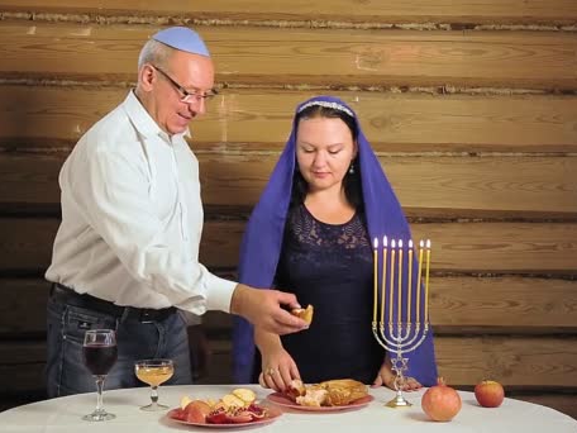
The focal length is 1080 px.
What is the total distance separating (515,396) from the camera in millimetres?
5325

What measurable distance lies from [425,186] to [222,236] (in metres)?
1.02

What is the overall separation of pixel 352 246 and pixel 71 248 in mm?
1054

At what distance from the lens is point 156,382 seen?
329 cm

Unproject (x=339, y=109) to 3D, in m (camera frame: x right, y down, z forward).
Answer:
(0.20, -0.41, 4.16)

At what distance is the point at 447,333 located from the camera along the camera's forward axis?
5.31m

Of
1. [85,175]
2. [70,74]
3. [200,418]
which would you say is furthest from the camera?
[70,74]

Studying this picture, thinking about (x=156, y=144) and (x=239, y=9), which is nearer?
(x=156, y=144)

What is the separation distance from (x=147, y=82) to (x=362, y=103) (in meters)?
1.50

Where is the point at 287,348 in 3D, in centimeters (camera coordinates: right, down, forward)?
(0, 51, 419)

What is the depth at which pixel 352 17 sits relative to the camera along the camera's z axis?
5.17 m

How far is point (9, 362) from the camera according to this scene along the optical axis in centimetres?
520

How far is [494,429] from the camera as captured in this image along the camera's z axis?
3115 millimetres

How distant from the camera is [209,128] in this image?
5.14 metres

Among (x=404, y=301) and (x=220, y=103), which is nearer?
(x=404, y=301)

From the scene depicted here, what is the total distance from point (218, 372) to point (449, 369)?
1137mm

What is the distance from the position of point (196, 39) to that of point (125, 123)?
1.42 ft

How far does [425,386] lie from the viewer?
13.7ft

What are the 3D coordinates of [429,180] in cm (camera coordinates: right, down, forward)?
(69, -18, 522)

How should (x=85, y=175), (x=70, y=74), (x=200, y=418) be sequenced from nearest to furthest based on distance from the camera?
1. (x=200, y=418)
2. (x=85, y=175)
3. (x=70, y=74)

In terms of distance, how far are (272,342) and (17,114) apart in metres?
1.94

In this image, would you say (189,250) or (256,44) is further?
(256,44)

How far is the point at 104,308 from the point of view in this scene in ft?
12.8
